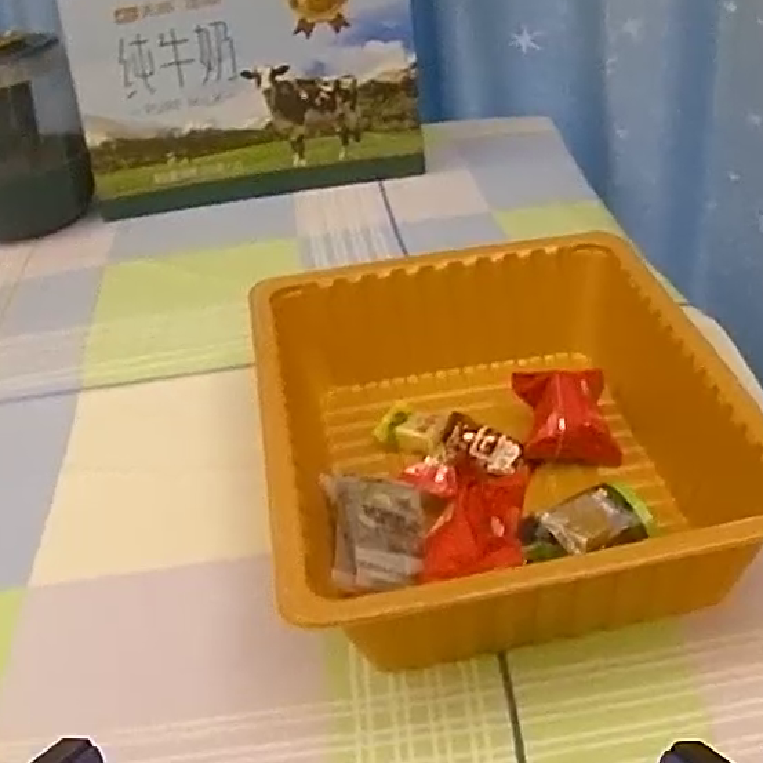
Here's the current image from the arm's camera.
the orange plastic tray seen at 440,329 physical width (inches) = 8.6
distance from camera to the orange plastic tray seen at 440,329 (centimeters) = 58.4
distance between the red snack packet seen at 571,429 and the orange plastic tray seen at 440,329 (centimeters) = 11.8
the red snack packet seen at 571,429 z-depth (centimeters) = 50.4
